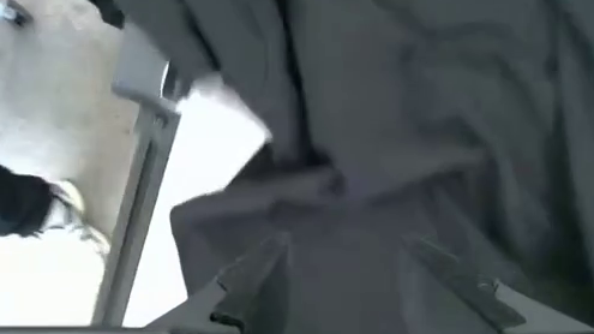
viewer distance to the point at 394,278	25.0 centimeters
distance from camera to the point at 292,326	24.6 centimeters
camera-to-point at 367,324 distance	24.9 centimeters
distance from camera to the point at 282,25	23.5 centimeters
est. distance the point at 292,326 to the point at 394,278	7.3 centimeters
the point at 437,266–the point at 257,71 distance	17.5 centimeters
